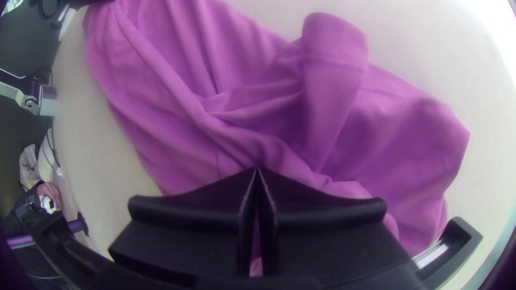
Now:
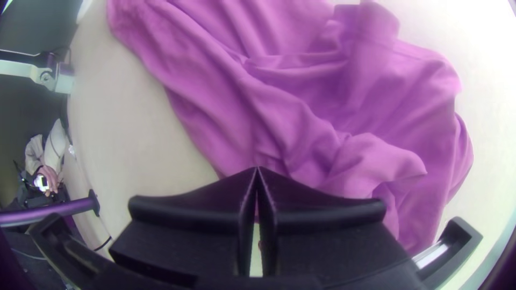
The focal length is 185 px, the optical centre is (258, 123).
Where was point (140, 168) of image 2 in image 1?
[114, 204]
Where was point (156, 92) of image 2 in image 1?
[117, 138]
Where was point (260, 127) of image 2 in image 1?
hidden
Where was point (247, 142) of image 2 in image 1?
hidden
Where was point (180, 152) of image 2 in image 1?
hidden
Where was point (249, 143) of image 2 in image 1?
hidden
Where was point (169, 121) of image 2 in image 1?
[129, 169]
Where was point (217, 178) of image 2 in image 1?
hidden
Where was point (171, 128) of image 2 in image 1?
[132, 176]
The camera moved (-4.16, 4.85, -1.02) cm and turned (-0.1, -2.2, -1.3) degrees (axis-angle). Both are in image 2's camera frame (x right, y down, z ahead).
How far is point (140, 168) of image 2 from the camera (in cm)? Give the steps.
In image 1: (114, 204)
Lens distortion: too large to triangulate
Depth by eye ≈ 18.8 cm
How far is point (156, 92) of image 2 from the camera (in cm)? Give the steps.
In image 1: (117, 138)
Lens distortion: too large to triangulate
Depth by eye ≈ 18.1 cm
